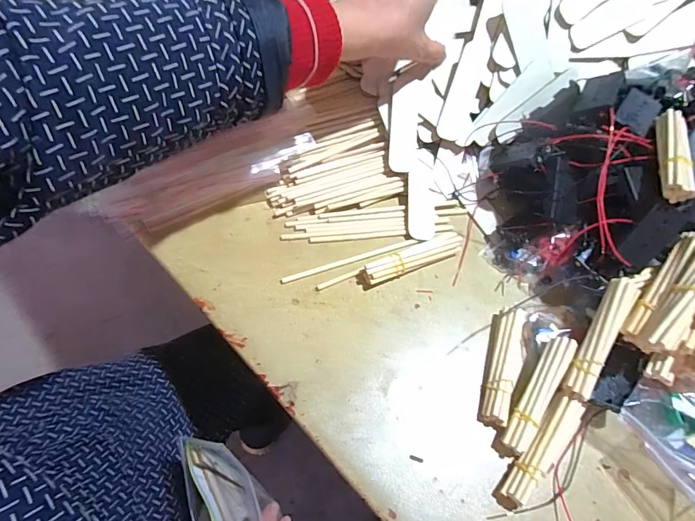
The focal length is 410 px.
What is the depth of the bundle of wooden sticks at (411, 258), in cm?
40.1
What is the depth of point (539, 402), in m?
0.324
